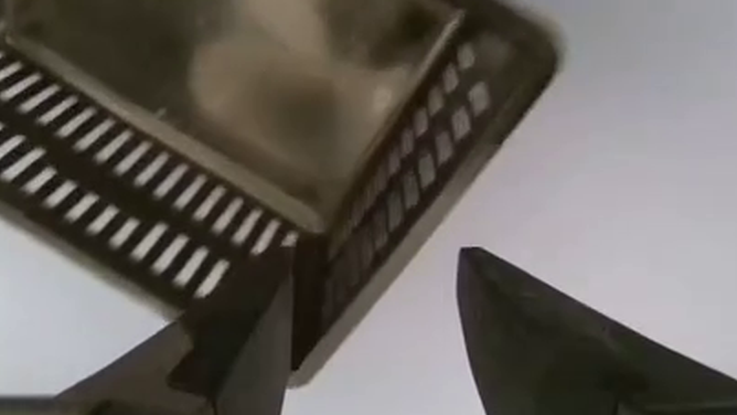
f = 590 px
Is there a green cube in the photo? No, there is not.
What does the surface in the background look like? A plain, pale surface
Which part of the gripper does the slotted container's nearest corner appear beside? The container's nearest corner appears beside the left jaw of the gripper.
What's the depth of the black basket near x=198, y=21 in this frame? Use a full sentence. Seen from the camera, the black basket near x=198, y=21 lies at a depth of 17.3 cm.
